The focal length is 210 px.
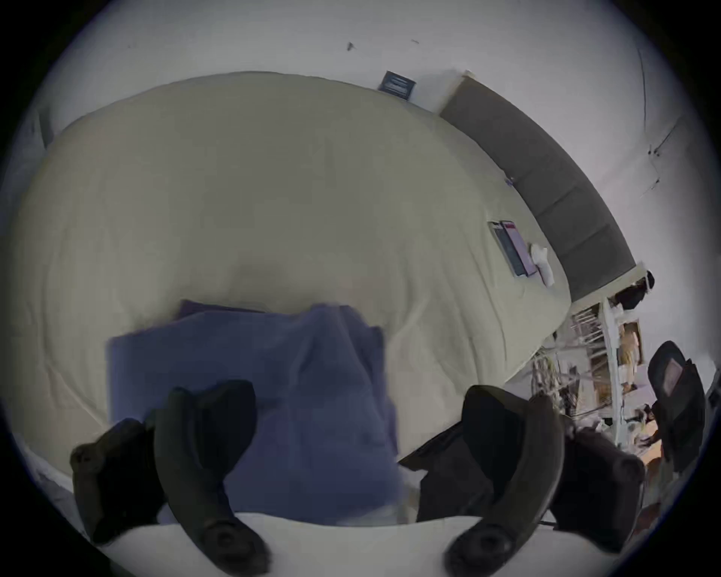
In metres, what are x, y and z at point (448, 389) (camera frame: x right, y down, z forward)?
(0.104, 0.119, 0.222)

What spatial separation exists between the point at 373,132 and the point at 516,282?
459 millimetres

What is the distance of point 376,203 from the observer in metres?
0.291

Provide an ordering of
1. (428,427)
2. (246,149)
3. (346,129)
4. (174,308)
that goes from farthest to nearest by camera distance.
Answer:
(346,129)
(246,149)
(428,427)
(174,308)

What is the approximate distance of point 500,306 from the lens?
1.049 ft

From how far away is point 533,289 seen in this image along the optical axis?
16.32 inches

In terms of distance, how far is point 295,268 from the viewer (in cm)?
20.3

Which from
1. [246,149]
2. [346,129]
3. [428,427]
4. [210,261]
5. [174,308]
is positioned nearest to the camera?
[174,308]

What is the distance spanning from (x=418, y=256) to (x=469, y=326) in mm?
122

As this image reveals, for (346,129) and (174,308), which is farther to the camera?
(346,129)

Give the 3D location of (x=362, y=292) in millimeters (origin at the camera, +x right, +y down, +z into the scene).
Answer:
(1, 3, 225)

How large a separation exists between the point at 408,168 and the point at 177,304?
433mm

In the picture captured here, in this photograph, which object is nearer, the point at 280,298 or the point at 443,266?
the point at 280,298

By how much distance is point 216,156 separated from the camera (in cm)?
21.5

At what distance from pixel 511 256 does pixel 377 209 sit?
1.161 feet

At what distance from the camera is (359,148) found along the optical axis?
1.125ft

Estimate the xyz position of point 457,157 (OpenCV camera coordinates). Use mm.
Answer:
(297, -410, 535)

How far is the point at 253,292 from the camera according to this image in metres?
0.177

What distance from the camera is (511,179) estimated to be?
1.973ft

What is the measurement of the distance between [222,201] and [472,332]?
0.358 meters

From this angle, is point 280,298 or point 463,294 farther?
point 463,294

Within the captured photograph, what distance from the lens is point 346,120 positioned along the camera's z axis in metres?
0.392

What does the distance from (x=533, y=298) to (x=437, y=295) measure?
1.104 ft
